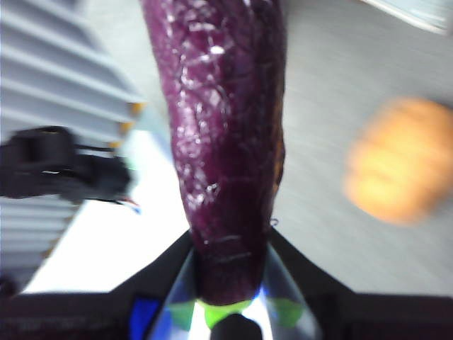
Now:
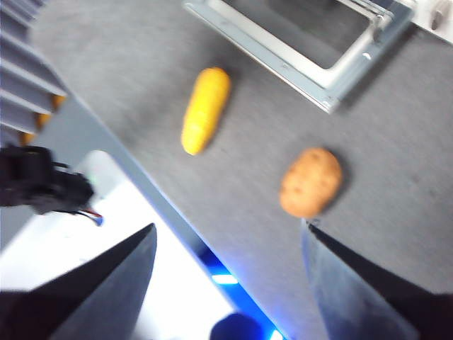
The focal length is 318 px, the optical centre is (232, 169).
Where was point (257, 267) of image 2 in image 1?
hidden
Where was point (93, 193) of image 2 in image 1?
[132, 179]
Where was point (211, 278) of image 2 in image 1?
hidden
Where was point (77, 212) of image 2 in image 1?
[117, 200]
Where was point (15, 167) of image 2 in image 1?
[28, 150]
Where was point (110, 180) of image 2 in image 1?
[150, 163]
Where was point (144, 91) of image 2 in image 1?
hidden
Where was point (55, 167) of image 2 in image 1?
[80, 150]
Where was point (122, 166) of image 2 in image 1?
[163, 147]
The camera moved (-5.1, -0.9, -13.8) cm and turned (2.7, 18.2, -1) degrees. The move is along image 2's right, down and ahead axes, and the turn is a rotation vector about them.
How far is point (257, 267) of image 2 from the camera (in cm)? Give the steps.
Same point in image 1: hidden, so can't triangulate
Depth ≈ 43.4 cm
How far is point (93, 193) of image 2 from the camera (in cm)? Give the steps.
Same point in image 1: (132, 179)
Lens distortion: small
Corrected for the turn = (132, 179) rotated by (-2.7, -18.2, 1) degrees = (3, 194)
Parallax in x = 3 - 93 = -90 px
Pixels from centre = 3 - 232 = -229 px
Depth = (focal length * move right - pixels from centre * move ahead) / parallax = (318 * (-5.1) - (-229) * (-13.8)) / (-90) = (-1621.8 - 3160.2) / (-90) = -4782 / (-90) = 53.1 cm
